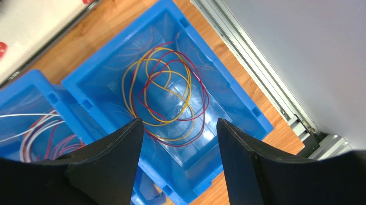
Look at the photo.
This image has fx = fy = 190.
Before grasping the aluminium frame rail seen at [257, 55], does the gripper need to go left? no
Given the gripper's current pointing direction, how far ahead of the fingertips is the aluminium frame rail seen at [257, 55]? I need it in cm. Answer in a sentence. Along the tool axis, the aluminium frame rail seen at [257, 55] sits beyond the tool tip by 22.7 centimetres.
